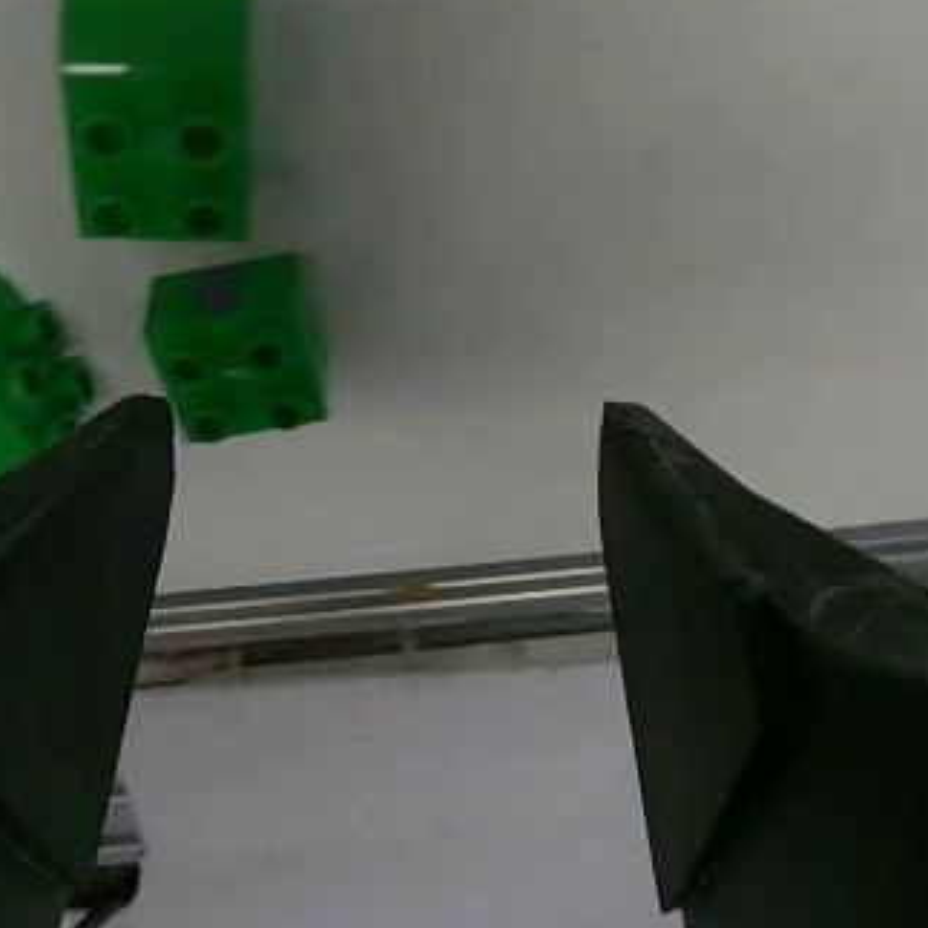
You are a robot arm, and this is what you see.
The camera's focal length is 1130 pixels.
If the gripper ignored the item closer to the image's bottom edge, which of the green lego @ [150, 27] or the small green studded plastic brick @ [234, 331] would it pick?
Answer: the green lego
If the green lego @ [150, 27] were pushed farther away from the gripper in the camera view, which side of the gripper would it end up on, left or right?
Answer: left
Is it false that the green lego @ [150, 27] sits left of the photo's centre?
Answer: no
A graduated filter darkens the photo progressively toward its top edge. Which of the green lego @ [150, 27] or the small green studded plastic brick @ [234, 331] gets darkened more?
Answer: the green lego
